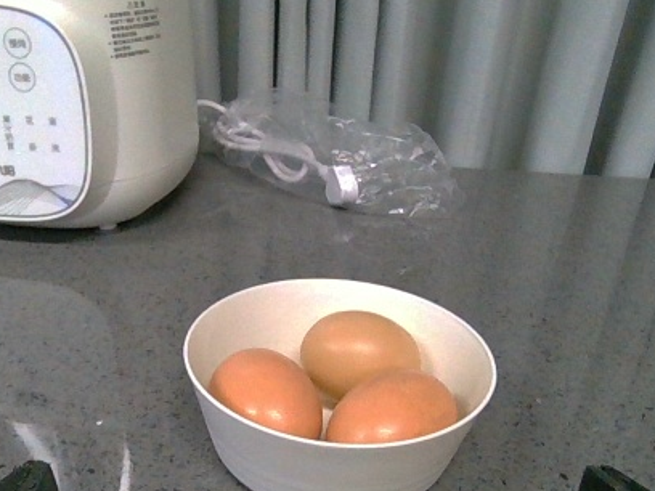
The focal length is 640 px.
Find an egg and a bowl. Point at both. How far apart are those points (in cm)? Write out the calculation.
Egg: pixel (257, 382), depth ≈ 23.9 cm
Bowl: pixel (307, 475), depth ≈ 21.8 cm
Gap in the image plane ≈ 3.5 cm
Depth gap = 23.9 − 21.8 = 2.1 cm
Distance = √(gap in the image plane² + depth gap²) = √(3.5² + 2.1²) = 4.1 cm
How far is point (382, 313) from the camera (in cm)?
28.9
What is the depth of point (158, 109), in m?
0.44
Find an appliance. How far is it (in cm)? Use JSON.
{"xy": [32, 66], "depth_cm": 37.7}
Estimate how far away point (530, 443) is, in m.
0.28
